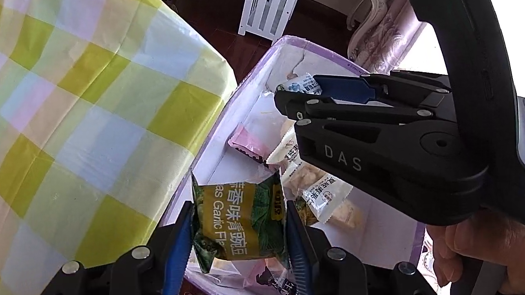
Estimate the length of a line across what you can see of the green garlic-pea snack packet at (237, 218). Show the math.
Real size ≈ 3.9 cm
Edge pixels: (198, 220), (284, 216)
Apparent size = √((284 - 198)² + (220 - 216)²) = 86 px
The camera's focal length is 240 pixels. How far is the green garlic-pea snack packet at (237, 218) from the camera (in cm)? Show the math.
Distance from the camera = focal length × real size / apparent size = 240 × 3.9 / 86 = 10.9 cm
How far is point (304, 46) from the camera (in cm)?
30.6
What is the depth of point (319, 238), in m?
0.090
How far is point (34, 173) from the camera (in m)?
0.138
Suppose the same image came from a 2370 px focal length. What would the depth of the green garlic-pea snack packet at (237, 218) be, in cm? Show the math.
Distance from the camera = focal length × real size / apparent size = 2370 × 3.9 / 86 = 107.5 cm
